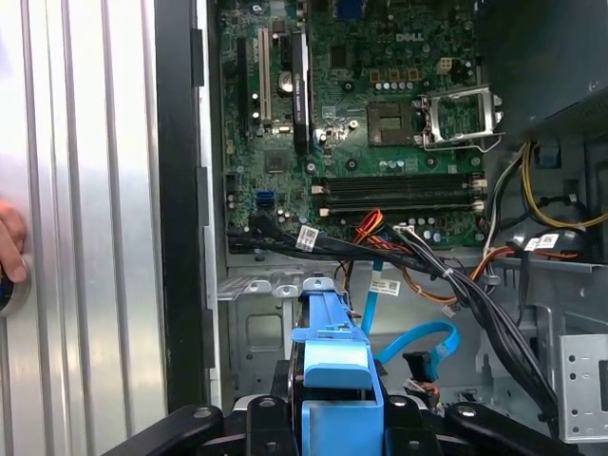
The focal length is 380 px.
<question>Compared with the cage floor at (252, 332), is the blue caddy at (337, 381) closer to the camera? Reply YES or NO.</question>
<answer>YES.</answer>
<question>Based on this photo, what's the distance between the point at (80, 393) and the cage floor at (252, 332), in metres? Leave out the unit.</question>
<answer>0.181</answer>
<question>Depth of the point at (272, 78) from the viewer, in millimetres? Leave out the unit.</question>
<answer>353</answer>
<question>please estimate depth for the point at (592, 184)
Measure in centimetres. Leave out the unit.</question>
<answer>36.1</answer>
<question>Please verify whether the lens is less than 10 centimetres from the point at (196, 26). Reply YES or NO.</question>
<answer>NO.</answer>
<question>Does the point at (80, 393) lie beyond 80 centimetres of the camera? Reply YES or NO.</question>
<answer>NO.</answer>
